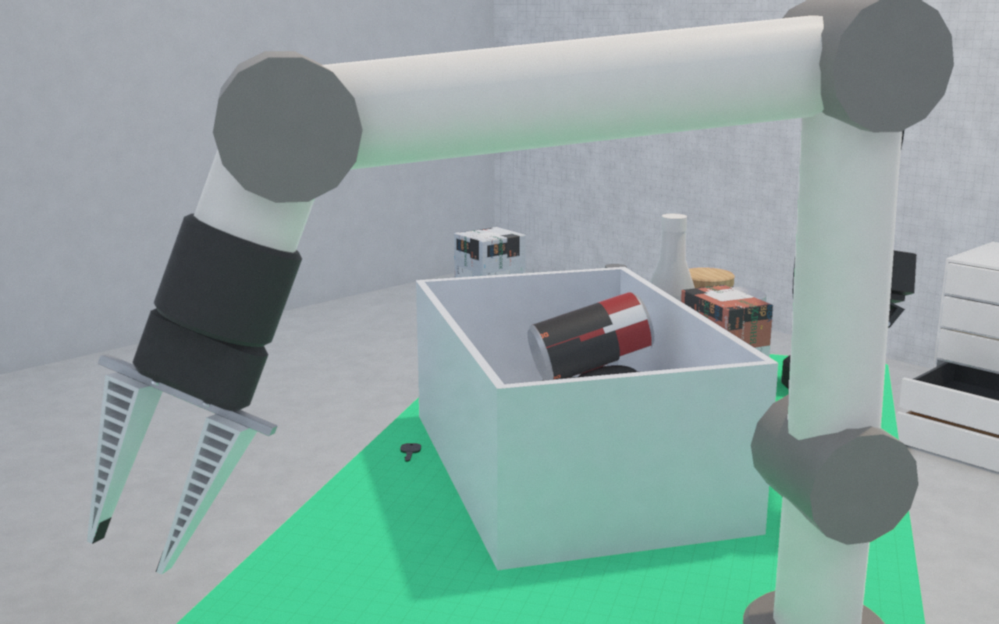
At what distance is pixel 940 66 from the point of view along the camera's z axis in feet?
2.124

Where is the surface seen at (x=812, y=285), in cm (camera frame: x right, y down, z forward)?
(20.7, -1.7, 70.5)

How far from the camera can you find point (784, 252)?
376.4 centimetres

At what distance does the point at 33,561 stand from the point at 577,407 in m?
1.767

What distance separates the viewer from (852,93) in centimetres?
63.9

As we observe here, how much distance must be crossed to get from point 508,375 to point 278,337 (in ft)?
8.591

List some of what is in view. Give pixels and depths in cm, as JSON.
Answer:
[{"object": "can", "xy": [591, 337], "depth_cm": 110.3}]

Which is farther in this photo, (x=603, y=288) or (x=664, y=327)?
(x=603, y=288)

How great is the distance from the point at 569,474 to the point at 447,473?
0.236m

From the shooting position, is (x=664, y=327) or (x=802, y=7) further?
(x=664, y=327)

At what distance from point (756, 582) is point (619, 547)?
0.124m

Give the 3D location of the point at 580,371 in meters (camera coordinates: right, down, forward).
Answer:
(0.085, 0.063, 1.118)

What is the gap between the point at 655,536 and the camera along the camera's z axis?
0.972 m

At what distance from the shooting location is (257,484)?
2.622 meters

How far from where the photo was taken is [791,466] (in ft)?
2.416

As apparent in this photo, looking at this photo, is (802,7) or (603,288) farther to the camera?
(603,288)

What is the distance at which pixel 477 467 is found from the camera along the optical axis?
0.991 m

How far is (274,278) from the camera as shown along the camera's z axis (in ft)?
2.033
